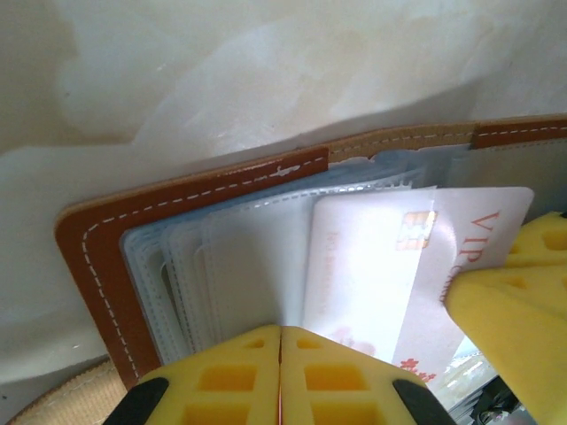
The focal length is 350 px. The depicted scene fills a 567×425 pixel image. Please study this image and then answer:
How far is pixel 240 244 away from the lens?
73 mm

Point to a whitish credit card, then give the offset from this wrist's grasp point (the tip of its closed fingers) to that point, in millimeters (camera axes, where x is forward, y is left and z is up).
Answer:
(381, 266), offset (-6, -25, 21)

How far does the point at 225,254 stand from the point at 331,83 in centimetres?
4.3

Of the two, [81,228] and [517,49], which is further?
[517,49]

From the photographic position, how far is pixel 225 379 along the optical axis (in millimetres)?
72

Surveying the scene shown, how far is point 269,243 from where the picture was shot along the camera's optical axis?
0.076m

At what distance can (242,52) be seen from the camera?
2.44 inches

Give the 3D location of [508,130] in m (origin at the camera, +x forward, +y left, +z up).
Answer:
(0.088, -0.059, 0.022)

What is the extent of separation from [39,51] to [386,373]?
0.078m

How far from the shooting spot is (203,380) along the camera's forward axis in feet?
0.223

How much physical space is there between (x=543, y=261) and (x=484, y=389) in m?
0.275

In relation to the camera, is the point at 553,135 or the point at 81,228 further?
the point at 553,135

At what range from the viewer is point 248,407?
0.057 metres

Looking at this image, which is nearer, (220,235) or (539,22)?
(220,235)

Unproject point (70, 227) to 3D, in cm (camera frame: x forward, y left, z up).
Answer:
(6.1, 3.6, -0.2)

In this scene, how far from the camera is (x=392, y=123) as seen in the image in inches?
3.47

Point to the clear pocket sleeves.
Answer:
(231, 266)

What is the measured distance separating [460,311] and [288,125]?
0.227 ft

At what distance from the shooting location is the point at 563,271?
3.38 inches
